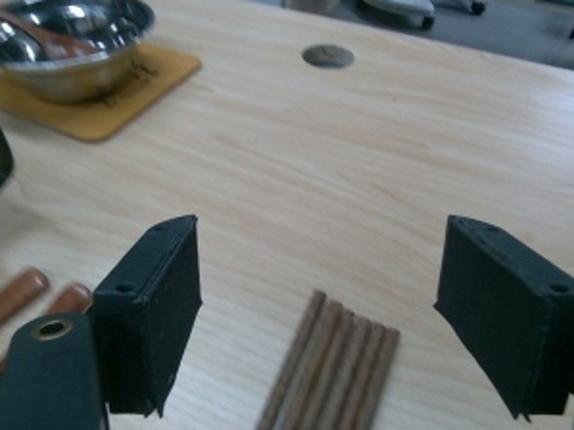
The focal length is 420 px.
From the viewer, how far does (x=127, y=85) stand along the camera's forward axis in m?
0.338

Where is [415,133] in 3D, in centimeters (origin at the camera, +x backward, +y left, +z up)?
(-31.4, -9.7, 6.1)

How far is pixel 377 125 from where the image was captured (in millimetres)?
319

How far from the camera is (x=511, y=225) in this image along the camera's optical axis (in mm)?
253

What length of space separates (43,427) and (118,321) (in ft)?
0.070

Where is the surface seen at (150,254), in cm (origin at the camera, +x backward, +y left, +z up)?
(-8.1, 2.6, -0.8)

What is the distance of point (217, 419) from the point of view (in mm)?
172

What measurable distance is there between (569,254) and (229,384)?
0.203m

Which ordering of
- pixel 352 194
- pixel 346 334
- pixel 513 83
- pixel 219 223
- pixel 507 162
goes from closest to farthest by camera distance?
pixel 346 334, pixel 219 223, pixel 352 194, pixel 507 162, pixel 513 83

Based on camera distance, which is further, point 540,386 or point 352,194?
point 352,194

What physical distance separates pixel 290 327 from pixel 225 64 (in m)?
0.266

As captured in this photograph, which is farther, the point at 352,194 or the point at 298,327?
the point at 352,194

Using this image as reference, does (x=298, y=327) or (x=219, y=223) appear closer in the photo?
(x=298, y=327)

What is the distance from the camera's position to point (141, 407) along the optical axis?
71 millimetres

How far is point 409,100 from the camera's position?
346 mm

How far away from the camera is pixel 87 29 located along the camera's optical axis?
0.356 metres

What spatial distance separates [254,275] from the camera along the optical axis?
22.1 centimetres

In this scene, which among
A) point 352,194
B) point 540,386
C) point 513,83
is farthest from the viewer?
point 513,83

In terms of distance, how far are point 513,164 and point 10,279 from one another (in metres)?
0.320

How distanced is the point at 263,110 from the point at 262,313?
0.588ft

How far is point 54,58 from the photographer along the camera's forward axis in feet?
1.059

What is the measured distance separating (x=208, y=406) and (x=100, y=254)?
10.4 cm

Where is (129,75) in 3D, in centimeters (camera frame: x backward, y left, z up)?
(-33.9, 12.9, 11.4)
